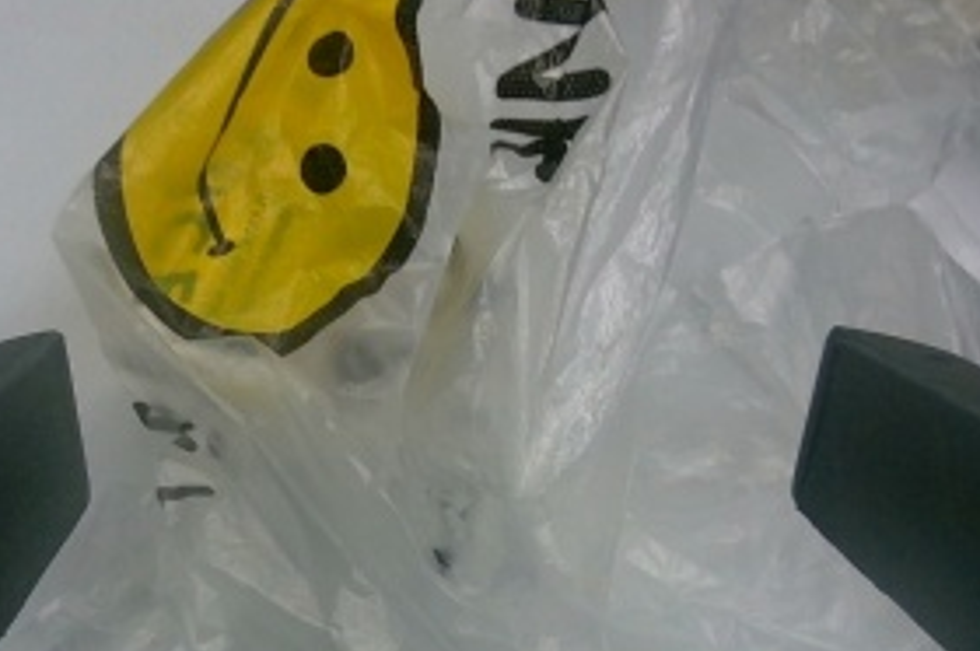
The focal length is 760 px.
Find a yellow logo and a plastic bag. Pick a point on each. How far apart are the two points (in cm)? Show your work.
Yellow logo: at (267, 176), depth ≈ 18.4 cm
Plastic bag: at (456, 582), depth ≈ 14.5 cm
Offset in the image plane ≈ 9.8 cm
Depth offset = 18.4 − 14.5 = 3.9 cm
Distance = √(offset in the image plane² + depth offset²) = √(9.8² + 3.9²) = 10.5 cm
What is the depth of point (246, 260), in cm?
18.2
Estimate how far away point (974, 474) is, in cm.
6.9
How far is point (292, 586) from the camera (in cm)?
13.1
